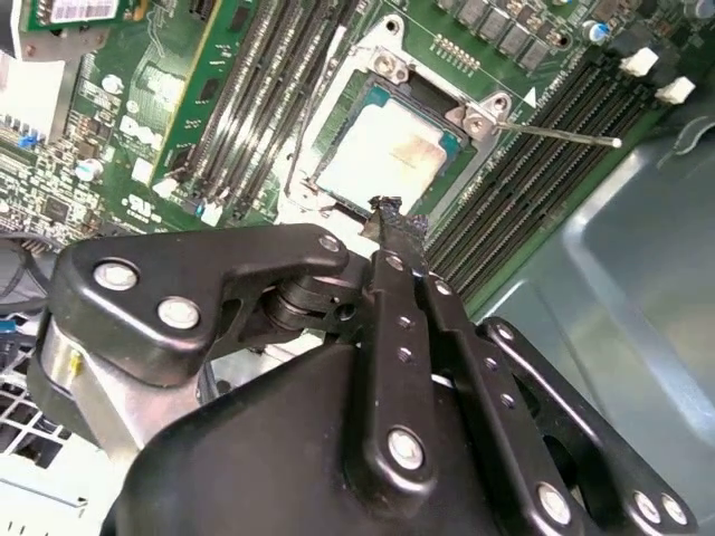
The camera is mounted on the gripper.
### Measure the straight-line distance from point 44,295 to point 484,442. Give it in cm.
That's roughly 26.4 cm.

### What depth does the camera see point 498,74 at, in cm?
Its depth is about 18.4 cm.

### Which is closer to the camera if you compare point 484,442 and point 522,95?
Point 484,442 is in front.

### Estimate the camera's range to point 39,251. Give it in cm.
About 23.7 cm.

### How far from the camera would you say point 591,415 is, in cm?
Maybe 10.3 cm.

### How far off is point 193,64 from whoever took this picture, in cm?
Looks like 15.8 cm.

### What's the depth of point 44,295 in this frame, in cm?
It's about 24.9 cm away.

